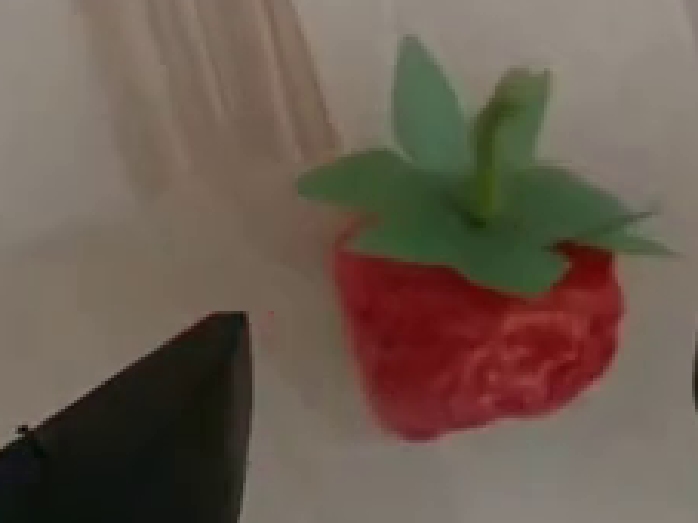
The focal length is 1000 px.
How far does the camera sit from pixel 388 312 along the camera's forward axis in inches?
4.09

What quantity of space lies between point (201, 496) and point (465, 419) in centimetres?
3.2

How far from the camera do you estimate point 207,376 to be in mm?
88

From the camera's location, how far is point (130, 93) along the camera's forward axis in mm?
123

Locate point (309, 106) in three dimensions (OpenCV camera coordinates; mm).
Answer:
(-5, -19, 124)

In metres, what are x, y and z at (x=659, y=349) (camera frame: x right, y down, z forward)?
(0.040, 0.011, 0.129)

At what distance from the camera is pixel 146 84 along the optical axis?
0.123 metres

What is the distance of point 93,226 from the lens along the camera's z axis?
127mm

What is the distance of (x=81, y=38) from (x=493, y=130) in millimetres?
52

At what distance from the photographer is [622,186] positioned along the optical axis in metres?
0.125

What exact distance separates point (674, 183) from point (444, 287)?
1.63 inches

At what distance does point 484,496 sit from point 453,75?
0.181ft

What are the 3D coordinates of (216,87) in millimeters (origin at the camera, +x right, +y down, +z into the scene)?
(-16, -22, 123)

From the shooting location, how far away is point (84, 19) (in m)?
0.122

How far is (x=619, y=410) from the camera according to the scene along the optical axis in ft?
0.430

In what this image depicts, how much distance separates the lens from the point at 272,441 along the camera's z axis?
13.2cm

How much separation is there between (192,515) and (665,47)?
80 mm
